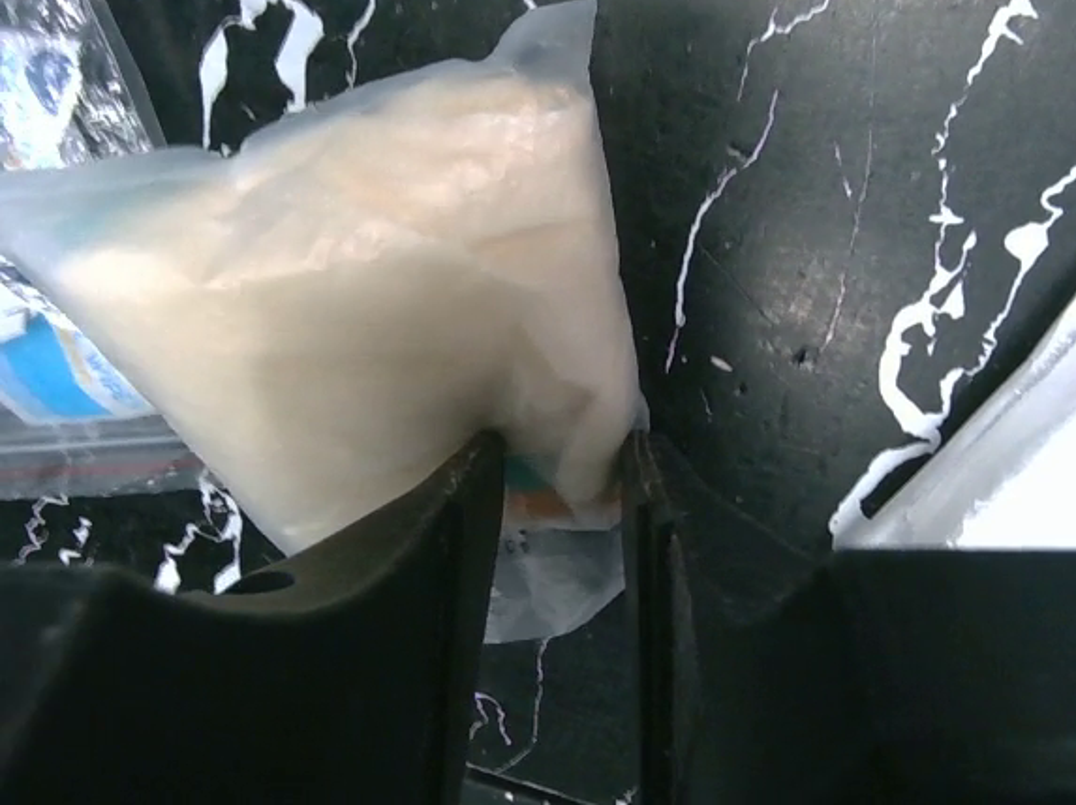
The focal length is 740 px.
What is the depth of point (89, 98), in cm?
12.7
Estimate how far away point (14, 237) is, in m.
0.099
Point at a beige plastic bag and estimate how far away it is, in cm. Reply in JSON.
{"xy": [376, 299], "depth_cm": 10.9}
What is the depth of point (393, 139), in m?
0.105
